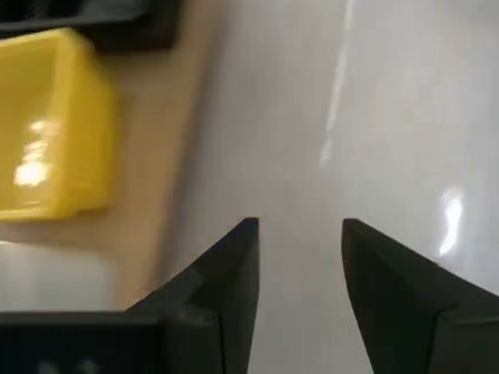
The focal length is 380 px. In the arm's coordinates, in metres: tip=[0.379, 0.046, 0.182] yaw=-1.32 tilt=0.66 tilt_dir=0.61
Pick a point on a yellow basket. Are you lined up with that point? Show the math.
Yellow basket: at (4, 105)
Going straight down, the gripper lands at: (346, 256)
Offset right in the image ≈ -0.263 m
Offset up in the image ≈ 0.119 m
Image right, in the arm's axes = (cos(yaw), sin(yaw)) = (cos(-1.32), sin(-1.32)) = (0.248, -0.969)
Image up, in the arm's axes = (-sin(yaw), cos(yaw)) = (0.969, 0.248)
Move = offset right × image right + offset up × image up = -0.263 × (0.248, -0.969) + 0.119 × (0.969, 0.248) = (0.050, 0.284) m
Goal = tip + move = (0.379, 0.046) + (0.050, 0.284) = (0.429, 0.330) m
Distance to move = √(0.050² + 0.284²) = 0.288 m
Lined up (within 0.02 m)? 0.288 ≥ 0.02, so no
